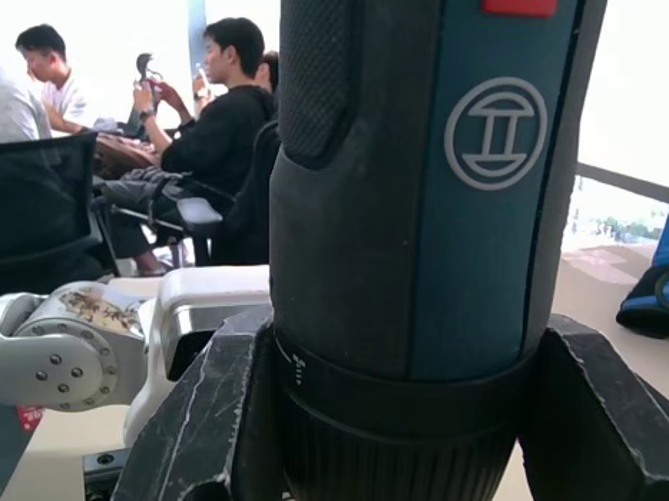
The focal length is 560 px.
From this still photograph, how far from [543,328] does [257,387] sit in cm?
3.8

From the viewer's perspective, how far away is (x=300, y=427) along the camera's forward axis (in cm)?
7.6

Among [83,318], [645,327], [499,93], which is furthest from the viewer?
[645,327]

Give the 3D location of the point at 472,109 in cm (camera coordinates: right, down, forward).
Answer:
(1.4, -1.4, 5.8)

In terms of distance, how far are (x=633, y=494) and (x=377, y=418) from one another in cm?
2.9

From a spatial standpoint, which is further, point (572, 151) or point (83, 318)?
point (83, 318)

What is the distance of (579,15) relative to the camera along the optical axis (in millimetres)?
57

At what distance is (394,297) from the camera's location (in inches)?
2.50

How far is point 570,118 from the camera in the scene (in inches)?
2.42

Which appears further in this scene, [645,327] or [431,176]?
[645,327]

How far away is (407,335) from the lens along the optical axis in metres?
0.065

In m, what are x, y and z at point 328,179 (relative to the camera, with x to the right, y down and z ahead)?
(-0.001, -0.008, 0.063)

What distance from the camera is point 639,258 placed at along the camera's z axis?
2.363ft

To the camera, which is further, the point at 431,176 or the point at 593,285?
the point at 593,285

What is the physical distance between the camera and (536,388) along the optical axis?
0.257 ft

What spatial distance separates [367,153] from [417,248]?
1.2 centimetres

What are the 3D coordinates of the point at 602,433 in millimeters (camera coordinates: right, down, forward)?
(30, 20, 61)

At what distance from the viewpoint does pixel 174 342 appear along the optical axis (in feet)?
0.654

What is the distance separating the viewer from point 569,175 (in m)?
0.065

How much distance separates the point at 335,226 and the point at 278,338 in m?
0.021

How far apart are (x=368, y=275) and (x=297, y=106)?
21mm

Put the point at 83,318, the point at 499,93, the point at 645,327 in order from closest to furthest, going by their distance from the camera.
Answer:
the point at 499,93 < the point at 83,318 < the point at 645,327

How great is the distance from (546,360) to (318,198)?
39 mm
